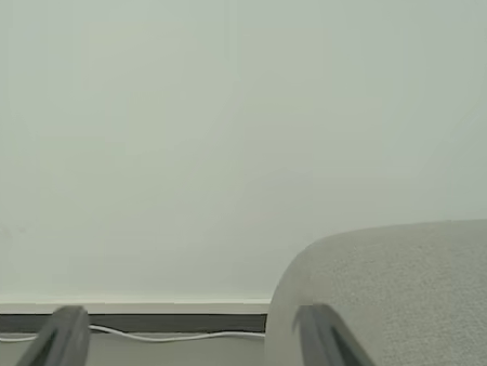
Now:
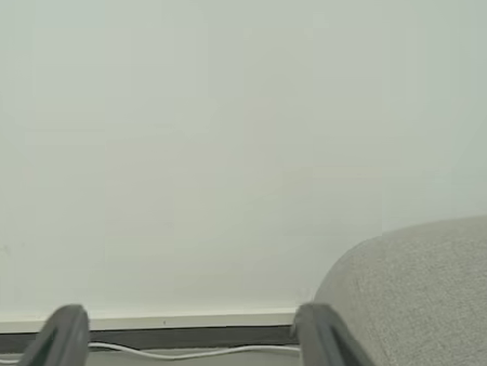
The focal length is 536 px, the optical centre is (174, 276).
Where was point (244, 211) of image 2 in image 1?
[225, 210]
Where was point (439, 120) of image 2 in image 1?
[395, 137]
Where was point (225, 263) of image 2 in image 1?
[207, 256]
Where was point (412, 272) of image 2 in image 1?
[354, 262]
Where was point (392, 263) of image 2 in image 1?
[340, 255]
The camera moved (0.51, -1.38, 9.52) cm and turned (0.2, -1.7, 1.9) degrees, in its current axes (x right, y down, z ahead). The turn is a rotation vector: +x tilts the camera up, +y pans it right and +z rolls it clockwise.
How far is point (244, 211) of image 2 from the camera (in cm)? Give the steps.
In image 1: (225, 210)
Lens distortion: small
With the camera's turn undone = (225, 210) rotated by (-0.2, 1.7, -1.9) degrees = (239, 210)
Disparity in x = 239 - 244 = -5 px, too small to triangulate
Depth: about 74.1 cm
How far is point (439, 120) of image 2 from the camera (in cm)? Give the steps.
In image 1: (395, 137)
Lens distortion: small
With the camera's turn undone = (395, 137) rotated by (-0.2, 1.7, -1.9) degrees = (409, 130)
Disparity in x = 409 - 439 = -30 px
Pixels from centre = 409 - 174 = 235 px
Depth = (focal length * move right - pixels from centre * move ahead) / disparity = (536 * 0.51 - 235 * 9.52) / (-30) = (273.36 - 2237.2) / (-30) = -1963.84 / (-30) = 65.5 cm
